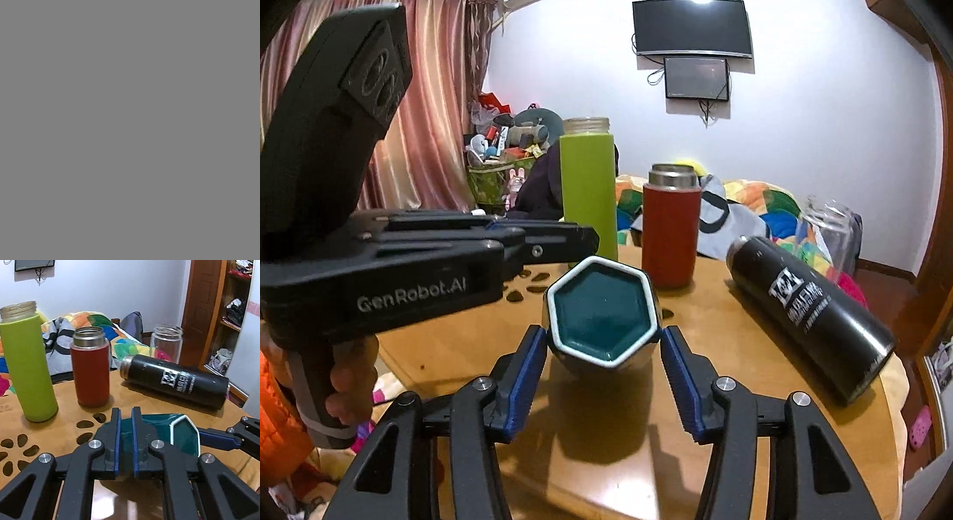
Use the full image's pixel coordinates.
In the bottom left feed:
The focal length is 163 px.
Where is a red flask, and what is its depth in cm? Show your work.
Pixel: (90, 366)
Endpoints: (73, 368), (109, 366)
Apparent size = √((109 - 73)² + (368 - 366)²) = 36 px
Physical size ≈ 5.6 cm
Distance from the camera = focal length × physical size / apparent size = 163 × 5.6 / 36 = 25.4 cm
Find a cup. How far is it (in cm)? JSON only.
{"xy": [182, 435], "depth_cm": 11.7}
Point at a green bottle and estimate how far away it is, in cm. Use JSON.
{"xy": [27, 365], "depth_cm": 18.6}
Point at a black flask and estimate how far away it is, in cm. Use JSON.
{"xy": [175, 381], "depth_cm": 27.3}
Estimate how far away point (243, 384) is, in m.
1.228
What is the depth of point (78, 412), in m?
0.259
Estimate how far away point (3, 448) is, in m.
0.169
